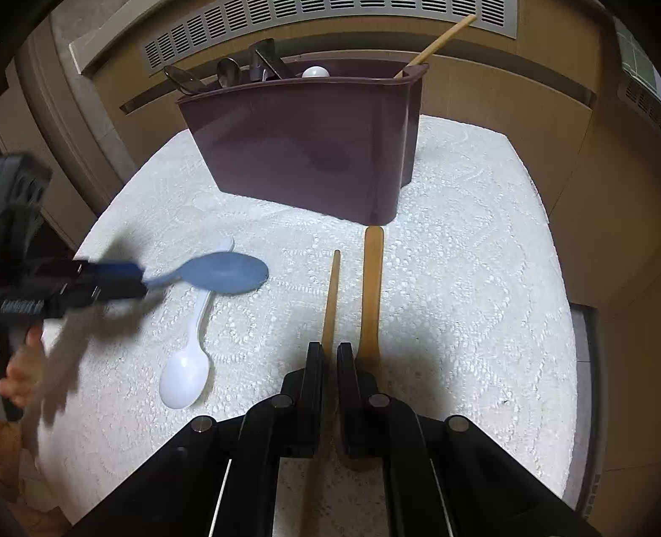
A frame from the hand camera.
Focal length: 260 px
- depth to pixel (x=161, y=192): 26.0 centimetres.
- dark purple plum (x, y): Not in frame.
- blue spoon pixel: (x=223, y=272)
- purple utensil caddy (x, y): (x=306, y=143)
